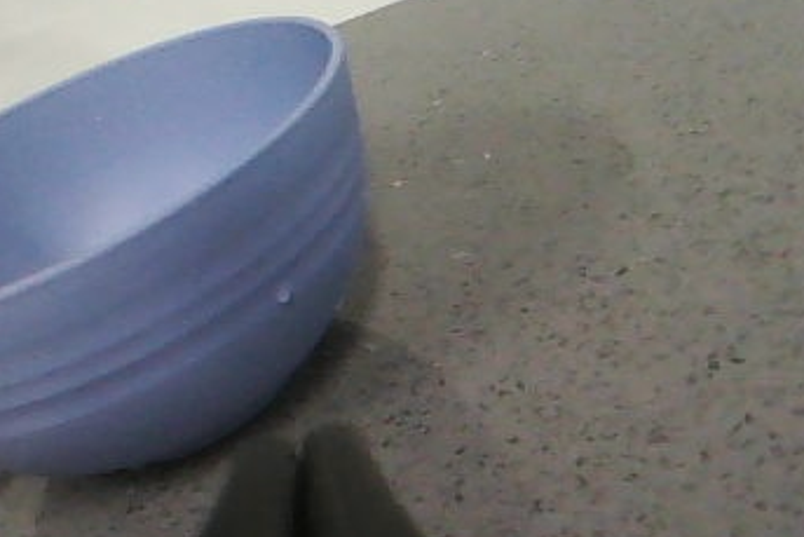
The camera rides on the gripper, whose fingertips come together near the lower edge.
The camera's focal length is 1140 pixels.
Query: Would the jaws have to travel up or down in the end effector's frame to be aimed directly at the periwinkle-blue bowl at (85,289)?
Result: Down.
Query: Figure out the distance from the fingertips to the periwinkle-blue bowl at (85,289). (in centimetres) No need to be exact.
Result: Around 11 centimetres.
